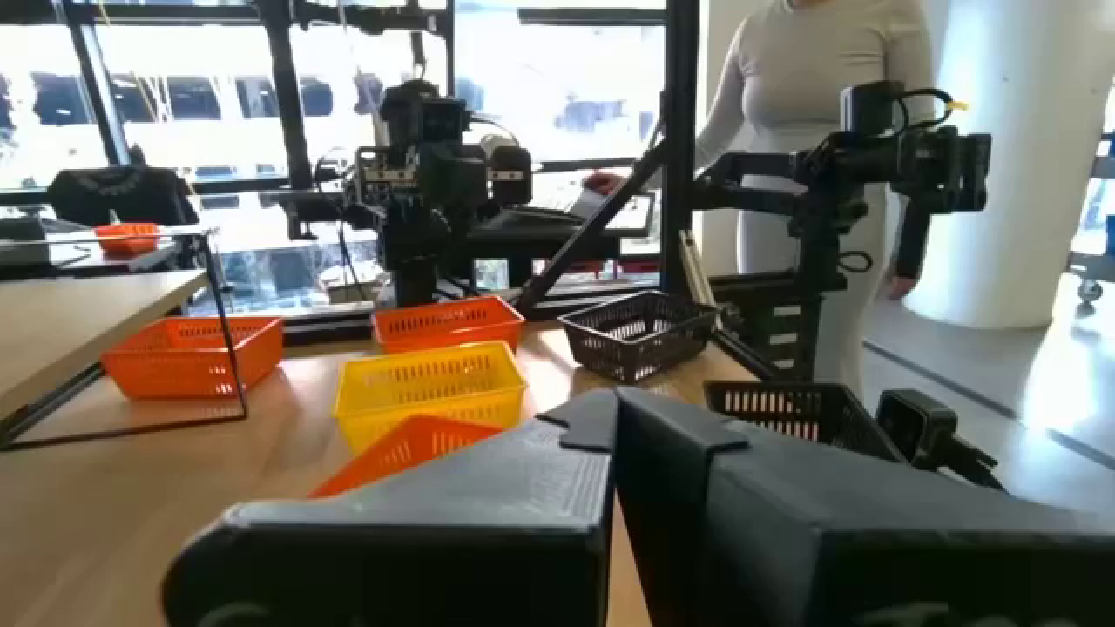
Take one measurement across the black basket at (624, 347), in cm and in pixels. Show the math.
Physical span ≈ 16.9 cm
Edges: (574, 356), (714, 314)
Span in pixels = √((714 − 574)² + (356 − 314)²) = 146 px
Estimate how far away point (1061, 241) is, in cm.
239.7
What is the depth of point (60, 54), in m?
2.725
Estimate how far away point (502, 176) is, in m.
0.637
